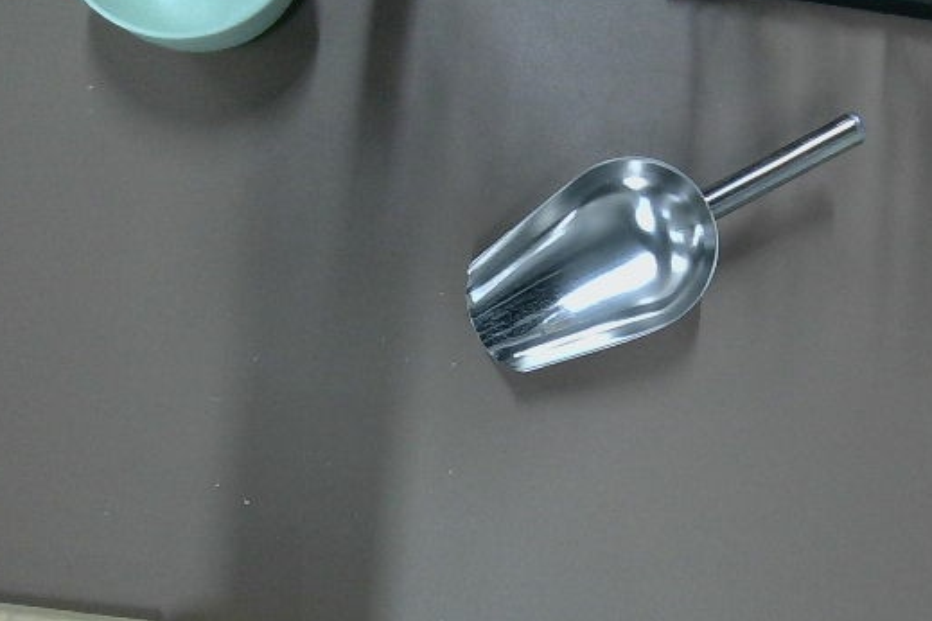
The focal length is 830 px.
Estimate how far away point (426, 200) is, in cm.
49.5
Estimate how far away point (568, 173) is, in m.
0.500
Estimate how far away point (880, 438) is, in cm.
49.8
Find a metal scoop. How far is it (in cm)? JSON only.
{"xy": [615, 255], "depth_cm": 47.0}
